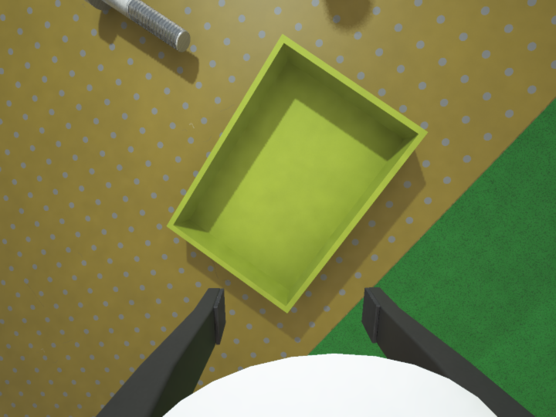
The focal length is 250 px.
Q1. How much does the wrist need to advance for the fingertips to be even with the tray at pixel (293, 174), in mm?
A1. around 152 mm

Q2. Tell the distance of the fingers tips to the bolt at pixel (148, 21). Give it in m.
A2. around 0.277 m

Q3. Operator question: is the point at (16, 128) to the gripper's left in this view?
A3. yes

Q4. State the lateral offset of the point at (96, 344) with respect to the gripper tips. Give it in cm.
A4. 23.7 cm to the left

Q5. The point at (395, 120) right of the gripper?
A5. yes

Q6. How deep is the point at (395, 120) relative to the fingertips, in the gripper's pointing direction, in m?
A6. around 0.115 m

